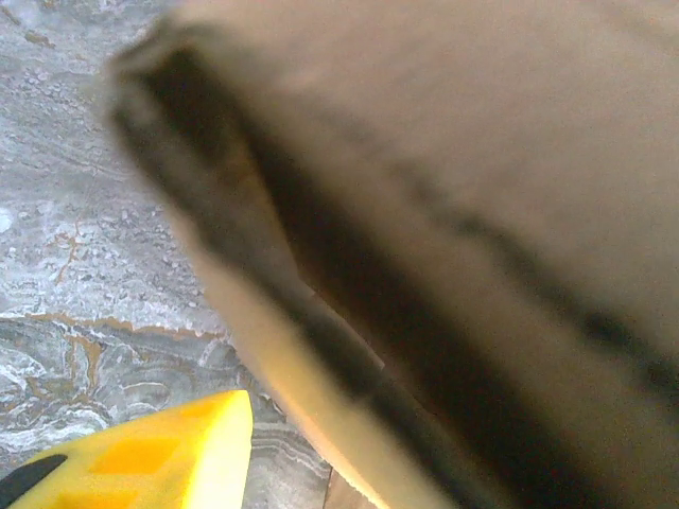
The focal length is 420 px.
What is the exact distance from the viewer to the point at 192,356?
6.57 inches

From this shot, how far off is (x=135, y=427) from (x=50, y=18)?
19.7cm

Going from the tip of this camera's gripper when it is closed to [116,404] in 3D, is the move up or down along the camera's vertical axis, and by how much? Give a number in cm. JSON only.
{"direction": "down", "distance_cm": 2.1}

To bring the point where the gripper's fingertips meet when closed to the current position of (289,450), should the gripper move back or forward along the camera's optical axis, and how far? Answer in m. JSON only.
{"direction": "forward", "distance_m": 0.076}

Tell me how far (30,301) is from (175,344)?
55 millimetres

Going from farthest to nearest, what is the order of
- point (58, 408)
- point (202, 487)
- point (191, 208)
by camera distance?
1. point (191, 208)
2. point (58, 408)
3. point (202, 487)

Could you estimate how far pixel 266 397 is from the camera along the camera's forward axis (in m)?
0.171

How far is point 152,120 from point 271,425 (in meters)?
0.142

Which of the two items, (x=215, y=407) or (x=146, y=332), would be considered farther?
(x=146, y=332)

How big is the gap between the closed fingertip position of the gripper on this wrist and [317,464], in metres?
0.094

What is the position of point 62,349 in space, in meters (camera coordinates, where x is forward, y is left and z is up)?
(0.155, 0.106, -0.035)

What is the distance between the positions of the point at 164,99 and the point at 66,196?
0.198 feet

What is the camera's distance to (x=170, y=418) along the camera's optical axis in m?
0.076

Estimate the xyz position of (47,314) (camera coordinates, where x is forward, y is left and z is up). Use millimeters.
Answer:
(156, 113, -22)

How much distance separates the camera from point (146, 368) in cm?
16.1

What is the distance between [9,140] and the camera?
0.166m

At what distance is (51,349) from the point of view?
15.4cm

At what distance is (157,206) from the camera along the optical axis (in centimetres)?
17.6

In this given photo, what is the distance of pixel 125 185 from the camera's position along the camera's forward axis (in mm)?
175

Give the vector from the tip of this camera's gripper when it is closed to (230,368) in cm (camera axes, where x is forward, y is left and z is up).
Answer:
(7.7, 4.8, -1.1)

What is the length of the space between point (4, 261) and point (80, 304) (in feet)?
0.103

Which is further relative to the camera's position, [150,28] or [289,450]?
[150,28]

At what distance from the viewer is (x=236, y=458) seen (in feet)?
0.272

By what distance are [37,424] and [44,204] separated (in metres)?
0.083

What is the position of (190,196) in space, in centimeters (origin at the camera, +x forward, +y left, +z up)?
(18.1, 6.7, 2.5)

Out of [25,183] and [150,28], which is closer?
[25,183]

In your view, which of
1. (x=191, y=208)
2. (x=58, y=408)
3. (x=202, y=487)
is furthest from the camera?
(x=191, y=208)
